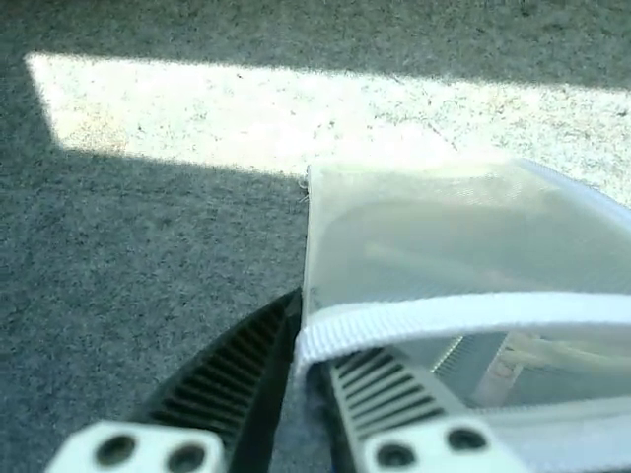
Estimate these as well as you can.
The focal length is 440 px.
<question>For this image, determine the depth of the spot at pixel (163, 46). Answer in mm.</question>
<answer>305 millimetres</answer>
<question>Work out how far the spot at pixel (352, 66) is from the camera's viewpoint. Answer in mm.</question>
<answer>296 millimetres</answer>
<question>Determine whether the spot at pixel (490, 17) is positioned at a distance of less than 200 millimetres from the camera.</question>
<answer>no</answer>
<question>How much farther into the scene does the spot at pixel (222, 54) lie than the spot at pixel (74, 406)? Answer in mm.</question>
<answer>40 millimetres</answer>
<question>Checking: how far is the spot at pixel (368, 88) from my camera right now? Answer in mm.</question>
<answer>293 millimetres</answer>
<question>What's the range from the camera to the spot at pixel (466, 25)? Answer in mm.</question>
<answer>297 millimetres</answer>
